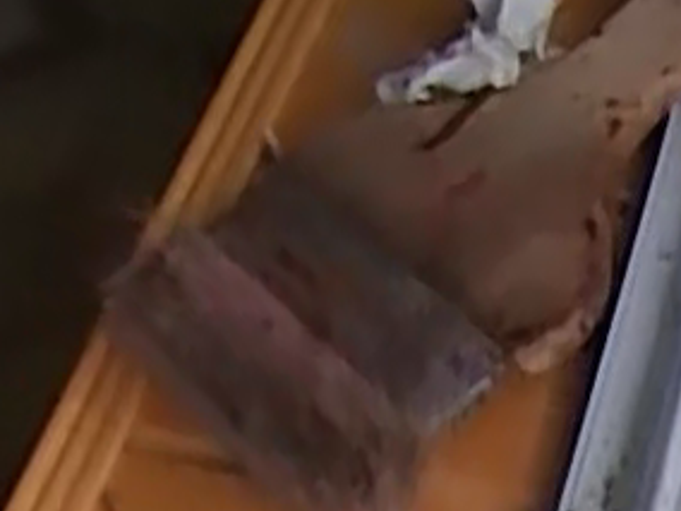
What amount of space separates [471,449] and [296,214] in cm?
8.3

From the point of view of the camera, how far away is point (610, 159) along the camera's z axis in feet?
1.384

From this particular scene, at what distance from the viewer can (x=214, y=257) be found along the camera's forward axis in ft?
1.360

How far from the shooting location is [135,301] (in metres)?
0.407

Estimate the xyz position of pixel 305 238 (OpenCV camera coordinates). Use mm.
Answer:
(-8, -4, 422)

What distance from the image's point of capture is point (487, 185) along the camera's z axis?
1.363ft

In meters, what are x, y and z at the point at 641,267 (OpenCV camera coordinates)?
(0.074, 0.003, 0.413)

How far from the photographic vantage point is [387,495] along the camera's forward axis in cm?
35.2

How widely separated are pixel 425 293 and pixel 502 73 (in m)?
0.070

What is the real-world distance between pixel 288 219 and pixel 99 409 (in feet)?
0.217

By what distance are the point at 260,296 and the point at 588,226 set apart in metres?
0.080

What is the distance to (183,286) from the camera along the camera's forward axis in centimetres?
40.2

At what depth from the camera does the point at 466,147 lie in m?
0.425

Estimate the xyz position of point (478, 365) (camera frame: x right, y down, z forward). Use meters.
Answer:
(0.031, 0.024, 0.375)

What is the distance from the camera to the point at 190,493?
1.325ft

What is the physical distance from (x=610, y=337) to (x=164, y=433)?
10.9cm

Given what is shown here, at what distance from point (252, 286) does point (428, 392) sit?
2.24 inches

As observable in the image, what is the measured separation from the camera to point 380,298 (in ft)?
1.306
